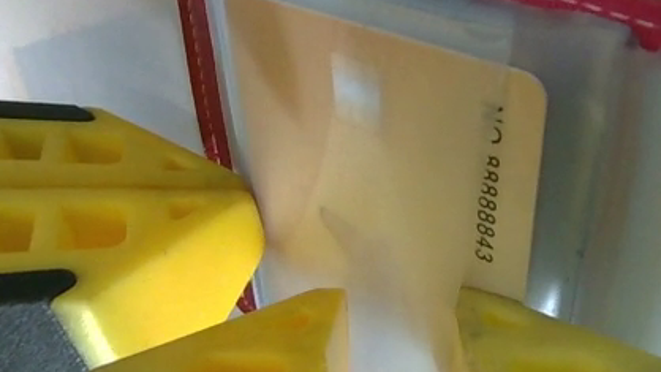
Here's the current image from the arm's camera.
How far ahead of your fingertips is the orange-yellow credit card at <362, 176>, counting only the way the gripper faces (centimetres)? Roughly 1.1 centimetres.
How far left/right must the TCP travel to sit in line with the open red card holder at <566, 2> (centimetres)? Right by 1.9 centimetres.
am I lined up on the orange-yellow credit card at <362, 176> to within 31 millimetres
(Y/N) Y.
